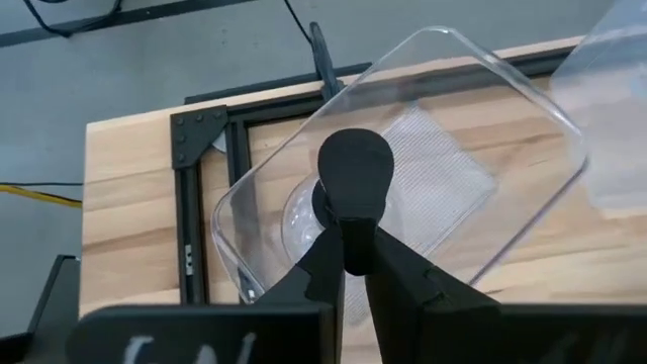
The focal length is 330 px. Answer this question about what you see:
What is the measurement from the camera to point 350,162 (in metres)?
0.10

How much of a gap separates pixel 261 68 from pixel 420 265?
54.63 inches

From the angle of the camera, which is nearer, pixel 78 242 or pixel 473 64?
pixel 473 64

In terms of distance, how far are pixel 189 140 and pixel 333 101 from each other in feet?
0.55

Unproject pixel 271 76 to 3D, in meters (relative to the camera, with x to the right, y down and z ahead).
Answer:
(-0.222, -0.441, 1.325)

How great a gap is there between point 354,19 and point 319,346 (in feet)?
4.92

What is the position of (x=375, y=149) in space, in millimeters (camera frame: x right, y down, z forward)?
(15, -11, 96)

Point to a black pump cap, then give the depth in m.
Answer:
[353, 173], 0.093 m

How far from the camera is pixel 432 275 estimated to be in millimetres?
70

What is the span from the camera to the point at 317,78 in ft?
1.14

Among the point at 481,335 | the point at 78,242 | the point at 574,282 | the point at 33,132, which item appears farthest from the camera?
the point at 33,132

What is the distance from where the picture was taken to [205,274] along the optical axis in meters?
0.31

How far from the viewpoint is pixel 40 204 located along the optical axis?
1282mm

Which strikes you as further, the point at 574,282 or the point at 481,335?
the point at 574,282

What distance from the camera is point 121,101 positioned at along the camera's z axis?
1355mm

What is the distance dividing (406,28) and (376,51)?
162mm

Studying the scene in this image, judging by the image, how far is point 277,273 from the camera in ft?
1.03

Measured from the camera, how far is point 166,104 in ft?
4.37
